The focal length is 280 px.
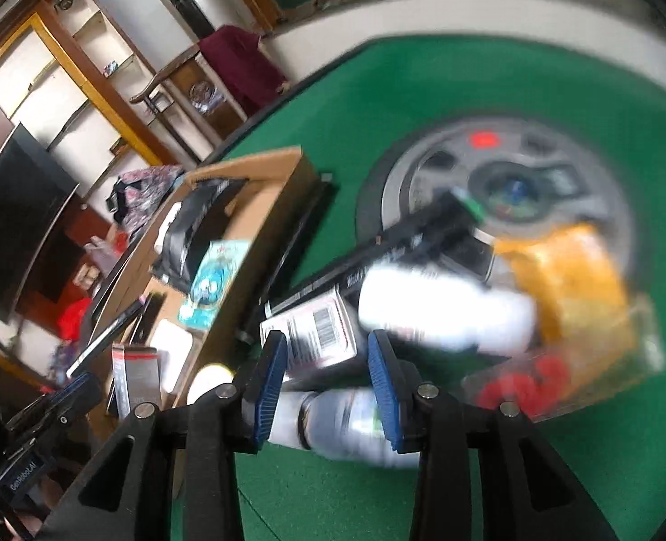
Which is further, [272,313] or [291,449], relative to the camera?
[272,313]

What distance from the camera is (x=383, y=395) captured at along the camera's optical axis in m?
0.083

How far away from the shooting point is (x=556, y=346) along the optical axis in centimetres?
7.8

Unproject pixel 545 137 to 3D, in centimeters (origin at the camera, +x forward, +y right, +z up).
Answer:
(15.7, 17.3, 10.7)

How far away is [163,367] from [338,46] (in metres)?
1.625

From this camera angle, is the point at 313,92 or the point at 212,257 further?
the point at 313,92

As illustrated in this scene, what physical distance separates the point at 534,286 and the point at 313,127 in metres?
0.297

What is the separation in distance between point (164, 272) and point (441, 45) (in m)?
0.527

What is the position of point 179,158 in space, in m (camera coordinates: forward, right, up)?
(1.554, -1.024, 0.749)

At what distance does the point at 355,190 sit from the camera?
20.9 cm

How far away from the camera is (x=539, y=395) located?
74mm

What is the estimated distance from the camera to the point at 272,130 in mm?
356

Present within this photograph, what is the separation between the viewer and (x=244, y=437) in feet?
0.201

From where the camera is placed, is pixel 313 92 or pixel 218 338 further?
pixel 313 92

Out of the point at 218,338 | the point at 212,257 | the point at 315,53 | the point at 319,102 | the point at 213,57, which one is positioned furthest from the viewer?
the point at 315,53

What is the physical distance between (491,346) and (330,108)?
338 millimetres

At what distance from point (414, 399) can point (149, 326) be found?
256 millimetres

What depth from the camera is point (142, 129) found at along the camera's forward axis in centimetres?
126.6

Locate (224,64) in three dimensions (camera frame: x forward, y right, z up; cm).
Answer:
(74.7, -38.8, 74.6)

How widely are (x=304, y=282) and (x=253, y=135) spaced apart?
32.1 cm

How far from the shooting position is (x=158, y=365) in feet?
0.514

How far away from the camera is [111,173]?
1.288 metres

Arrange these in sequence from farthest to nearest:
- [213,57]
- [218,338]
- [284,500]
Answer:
[213,57]
[218,338]
[284,500]
